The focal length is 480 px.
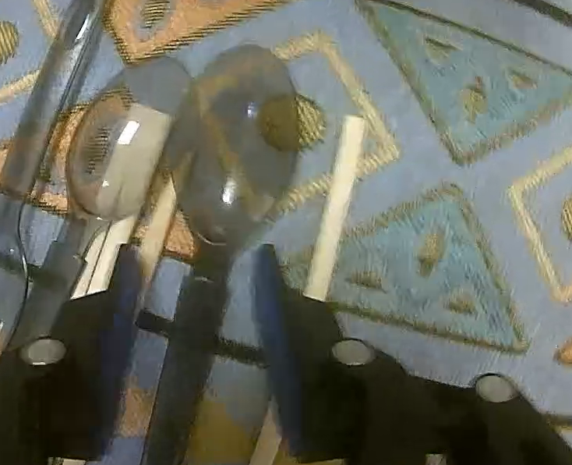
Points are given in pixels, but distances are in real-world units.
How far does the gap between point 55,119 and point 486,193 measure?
13.3 cm

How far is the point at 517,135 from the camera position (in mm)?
136

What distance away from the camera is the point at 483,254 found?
5.38 inches

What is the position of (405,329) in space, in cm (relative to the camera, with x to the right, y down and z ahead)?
(3.5, 2.9, 13.6)

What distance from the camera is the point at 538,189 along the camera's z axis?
0.137 metres

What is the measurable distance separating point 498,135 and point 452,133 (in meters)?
0.016

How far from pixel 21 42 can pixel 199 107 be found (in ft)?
0.214

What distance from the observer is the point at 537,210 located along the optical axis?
0.450ft

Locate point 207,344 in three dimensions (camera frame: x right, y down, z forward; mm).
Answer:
(-21, 32, 134)

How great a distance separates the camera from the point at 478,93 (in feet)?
0.445

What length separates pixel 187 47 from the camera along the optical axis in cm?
13.2

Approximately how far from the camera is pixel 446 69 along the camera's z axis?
0.135m

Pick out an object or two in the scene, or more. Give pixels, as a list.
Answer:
- clear spoon (241, 140)

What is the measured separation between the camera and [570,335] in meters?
0.139

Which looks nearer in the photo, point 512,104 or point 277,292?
point 277,292

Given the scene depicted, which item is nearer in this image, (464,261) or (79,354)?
(79,354)
